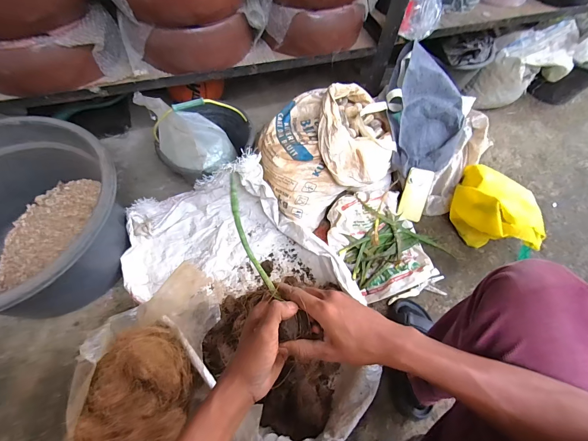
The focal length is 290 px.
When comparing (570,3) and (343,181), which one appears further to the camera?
(570,3)

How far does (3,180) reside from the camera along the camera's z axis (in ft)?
2.607

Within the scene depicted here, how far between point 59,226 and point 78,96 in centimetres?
35.7

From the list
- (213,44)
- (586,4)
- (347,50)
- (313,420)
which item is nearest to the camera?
(313,420)

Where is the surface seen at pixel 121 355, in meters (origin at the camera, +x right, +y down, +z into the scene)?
(-0.358, 0.282, 0.611)

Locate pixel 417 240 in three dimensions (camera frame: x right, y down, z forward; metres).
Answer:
(0.380, 0.062, 0.901)

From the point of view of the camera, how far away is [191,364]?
2.262ft

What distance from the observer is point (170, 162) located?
798mm

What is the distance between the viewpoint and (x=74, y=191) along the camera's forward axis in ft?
2.827

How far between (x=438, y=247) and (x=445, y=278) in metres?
0.095

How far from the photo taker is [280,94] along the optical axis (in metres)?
1.224

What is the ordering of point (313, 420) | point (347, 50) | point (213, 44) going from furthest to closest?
1. point (347, 50)
2. point (213, 44)
3. point (313, 420)

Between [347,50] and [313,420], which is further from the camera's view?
[347,50]

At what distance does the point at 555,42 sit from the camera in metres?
0.971

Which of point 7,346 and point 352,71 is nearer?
point 7,346

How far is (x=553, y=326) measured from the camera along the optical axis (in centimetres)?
30.8

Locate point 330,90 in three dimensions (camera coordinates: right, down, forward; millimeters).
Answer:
(101, -360, 813)

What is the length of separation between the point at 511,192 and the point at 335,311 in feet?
2.579

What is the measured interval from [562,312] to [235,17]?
862mm

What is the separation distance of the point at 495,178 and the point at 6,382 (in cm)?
142.7

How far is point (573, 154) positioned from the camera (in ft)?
3.545

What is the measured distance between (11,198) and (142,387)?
0.676 m

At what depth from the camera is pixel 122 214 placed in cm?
80.1
